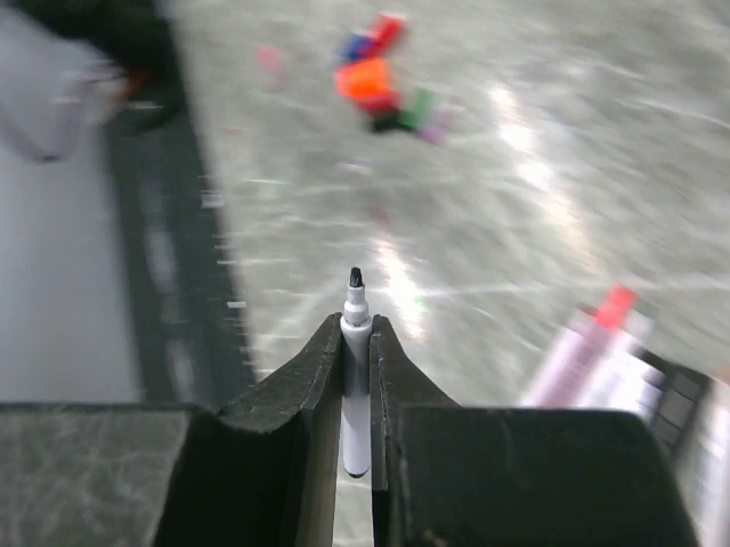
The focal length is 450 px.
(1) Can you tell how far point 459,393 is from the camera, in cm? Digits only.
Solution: 27.6
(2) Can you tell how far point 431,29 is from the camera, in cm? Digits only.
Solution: 33.8
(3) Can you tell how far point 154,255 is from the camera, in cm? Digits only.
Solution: 40.2
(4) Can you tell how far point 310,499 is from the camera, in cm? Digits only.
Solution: 6.2
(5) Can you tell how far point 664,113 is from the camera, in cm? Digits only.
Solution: 26.1
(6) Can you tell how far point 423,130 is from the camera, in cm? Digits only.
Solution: 31.7
